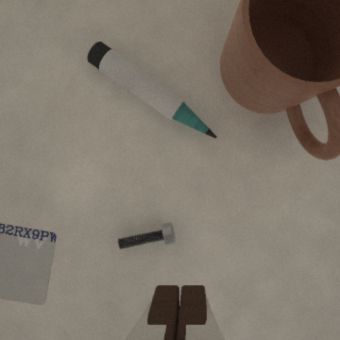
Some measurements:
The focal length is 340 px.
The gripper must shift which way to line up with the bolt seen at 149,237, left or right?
Looks like left.
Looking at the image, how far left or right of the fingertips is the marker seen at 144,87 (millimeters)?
I'd say 27 mm to the left.
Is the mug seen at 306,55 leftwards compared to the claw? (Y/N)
N
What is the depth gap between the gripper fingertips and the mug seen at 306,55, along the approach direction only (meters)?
Approximately 0.122 m.
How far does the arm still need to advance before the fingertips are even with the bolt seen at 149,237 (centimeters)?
Around 11.4 cm to go.
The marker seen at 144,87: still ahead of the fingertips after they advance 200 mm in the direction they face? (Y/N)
N
